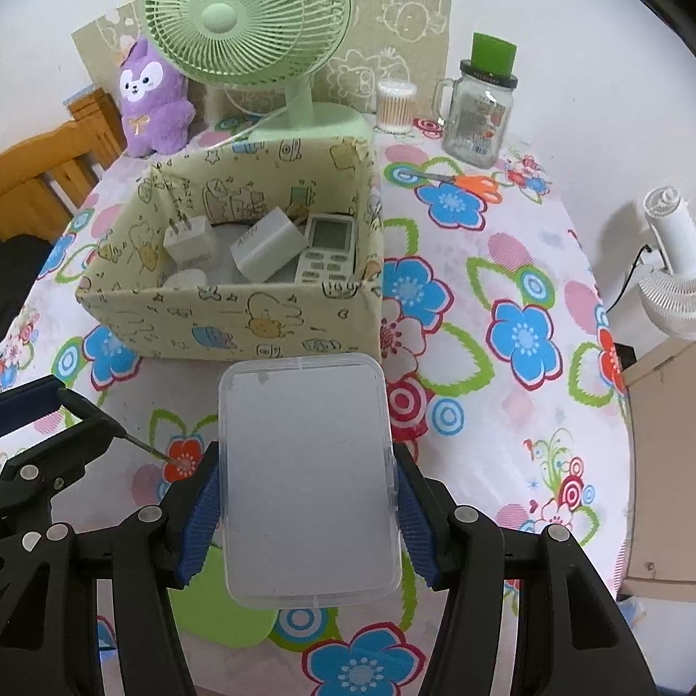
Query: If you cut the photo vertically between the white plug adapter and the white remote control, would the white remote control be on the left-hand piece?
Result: no
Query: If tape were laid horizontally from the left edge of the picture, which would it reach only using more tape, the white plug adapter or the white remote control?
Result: the white remote control
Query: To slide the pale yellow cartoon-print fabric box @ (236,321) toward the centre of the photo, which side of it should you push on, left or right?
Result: left
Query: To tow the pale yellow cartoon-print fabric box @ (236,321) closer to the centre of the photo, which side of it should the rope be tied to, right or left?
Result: right
